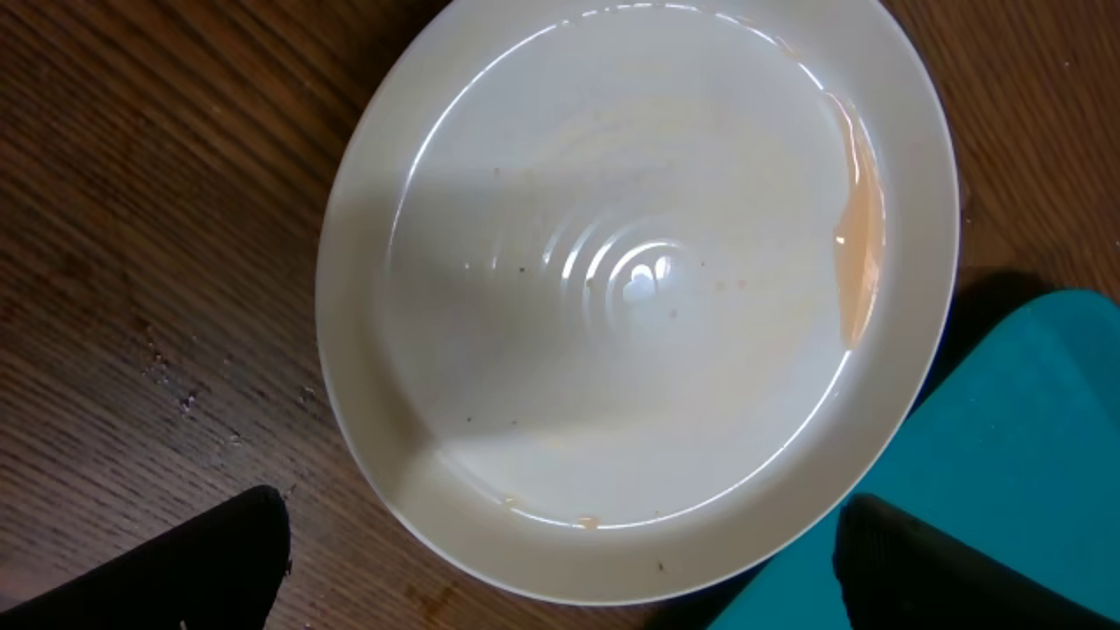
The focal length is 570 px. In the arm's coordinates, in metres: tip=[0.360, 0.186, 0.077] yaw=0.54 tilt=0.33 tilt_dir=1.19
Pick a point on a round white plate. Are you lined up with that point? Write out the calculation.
Round white plate: at (643, 198)
Where the gripper would land: (490, 364)
Error right in the image ~ 0.046 m
Error up in the image ~ 0.048 m
Image right, in the arm's axes = (cos(yaw), sin(yaw)) = (cos(0.54), sin(0.54)) = (0.858, 0.514)
Image up, in the arm's axes = (-sin(yaw), cos(yaw)) = (-0.514, 0.858)
Move = error right * image right + error up * image up = 0.046 * (0.858, 0.514) + 0.048 * (-0.514, 0.858) = (0.015, 0.065) m
New position = tip + move = (0.360, 0.186) + (0.015, 0.065) = (0.375, 0.251) m
Length of the move = sqrt(0.015**2 + 0.065**2) = 0.067 m
Lined up (within 0.02 m)? 0.067 >= 0.02, so no
